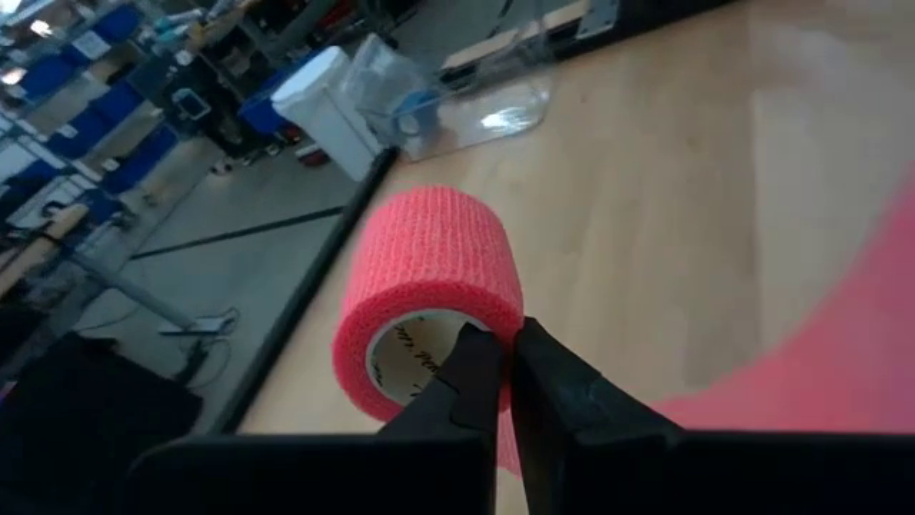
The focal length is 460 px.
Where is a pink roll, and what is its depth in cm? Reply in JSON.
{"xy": [433, 273], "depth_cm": 9.4}
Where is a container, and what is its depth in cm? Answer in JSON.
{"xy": [309, 100], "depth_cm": 229.7}
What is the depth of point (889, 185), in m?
0.298
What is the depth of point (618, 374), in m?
0.315
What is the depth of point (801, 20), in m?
0.441
